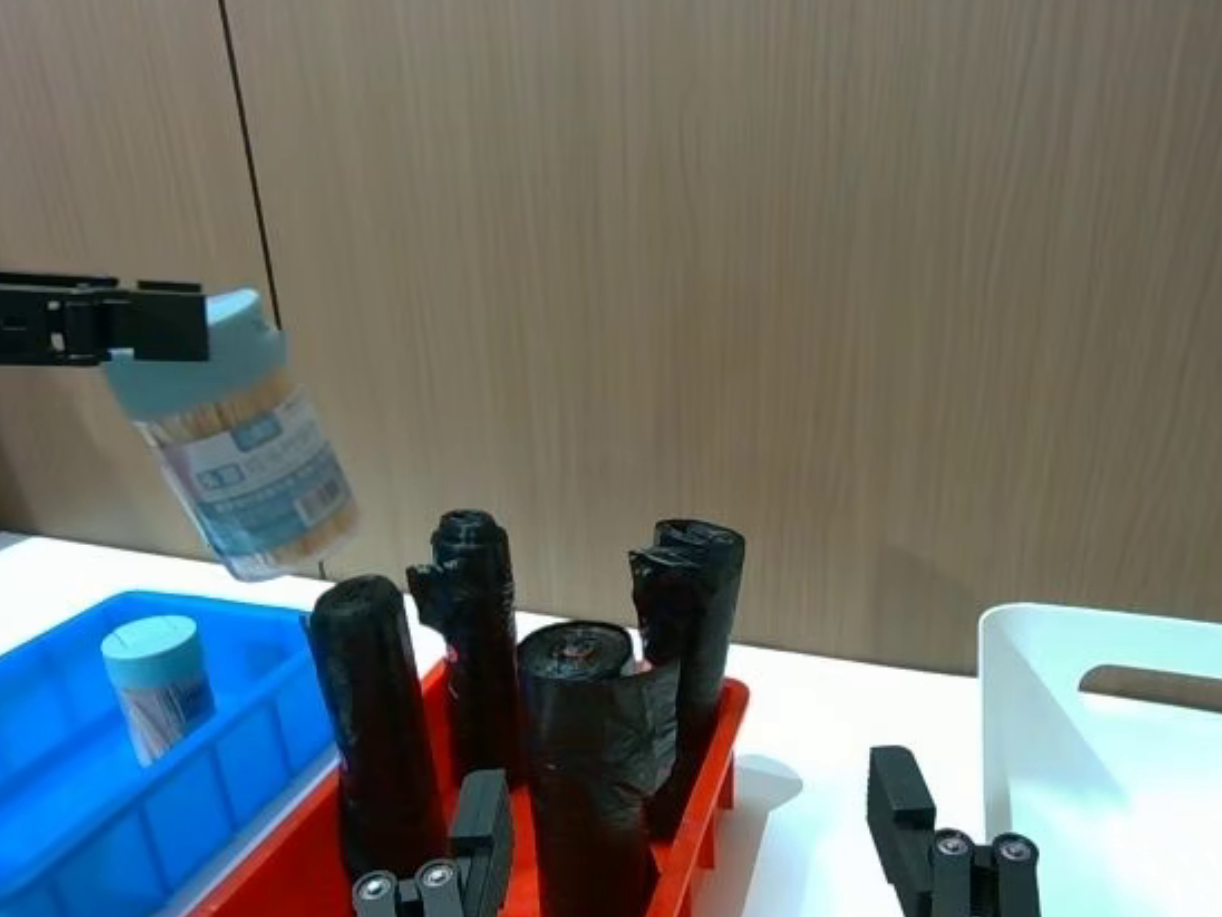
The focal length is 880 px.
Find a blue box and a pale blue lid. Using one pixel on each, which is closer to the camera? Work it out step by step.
Blue box: pixel (81, 837), depth ≈ 36.8 cm
Pale blue lid: pixel (244, 342), depth ≈ 25.2 cm
Compare the depths: 25.2 < 36.8
Closer to the camera: pale blue lid
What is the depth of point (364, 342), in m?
0.669
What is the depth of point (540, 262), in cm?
60.4
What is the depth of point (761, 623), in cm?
65.2
